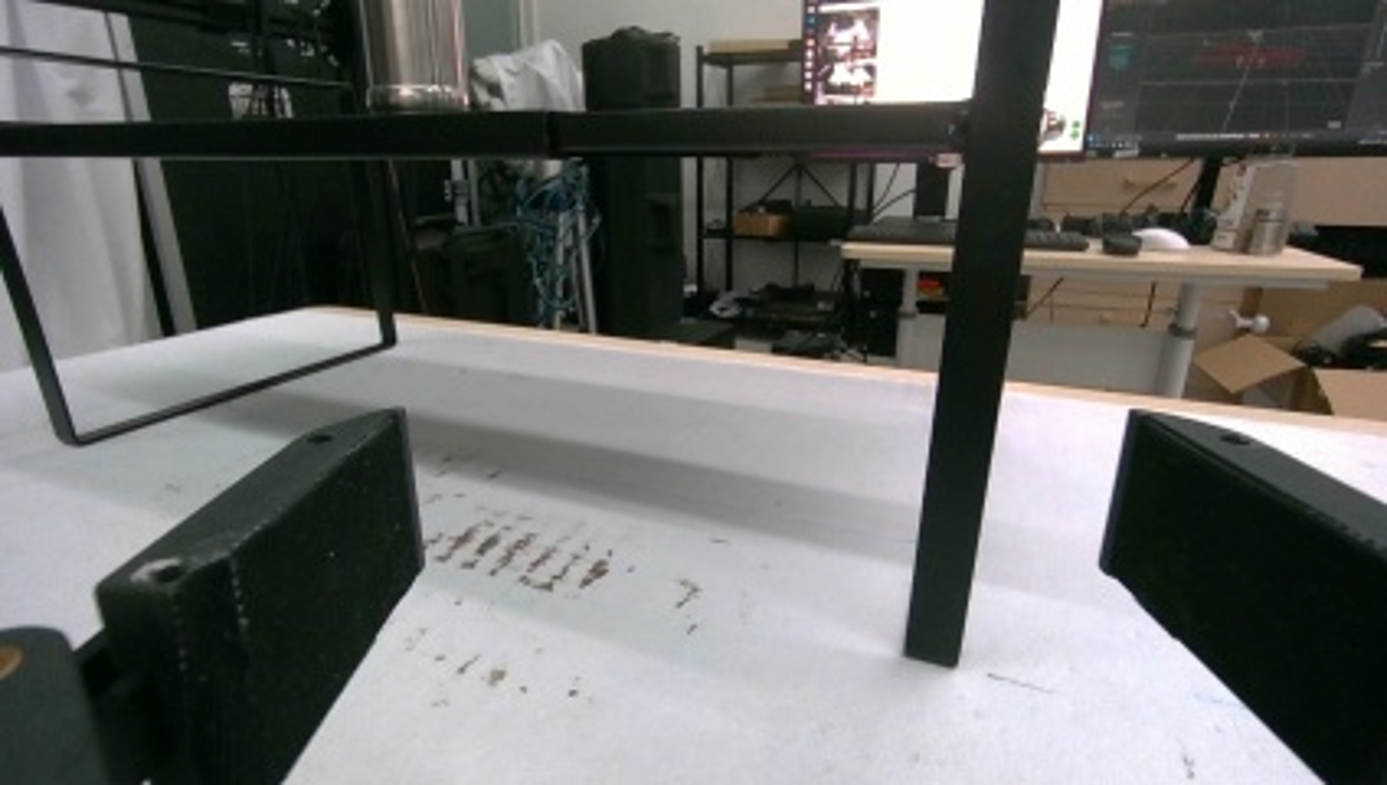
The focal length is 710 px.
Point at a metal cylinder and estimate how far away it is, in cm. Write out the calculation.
Position in the image: (426, 57)
Endpoints: (364, 55), (462, 55)
Apparent size = 462 - 364 = 98 px
Actual size: about 3.9 cm
Depth = focal length * actual size / apparent size = 710 * 3.9 / 98 = 28.3 cm
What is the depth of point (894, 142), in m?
0.169
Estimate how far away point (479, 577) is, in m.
0.239
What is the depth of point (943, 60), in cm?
149.2
